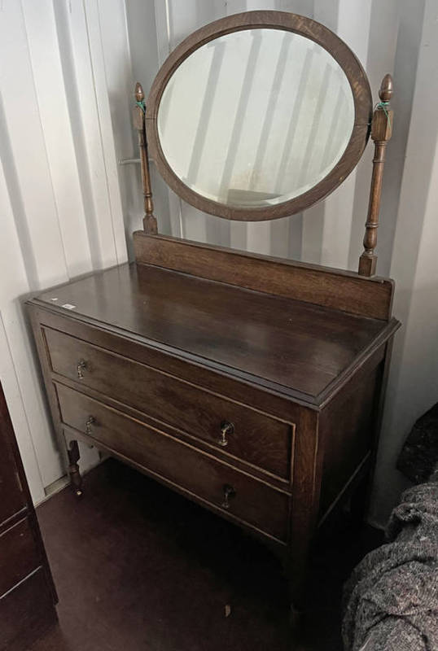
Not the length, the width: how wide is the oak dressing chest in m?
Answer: 0.91
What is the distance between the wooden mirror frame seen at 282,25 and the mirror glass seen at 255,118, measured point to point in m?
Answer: 0.24
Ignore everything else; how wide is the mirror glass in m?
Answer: 0.51
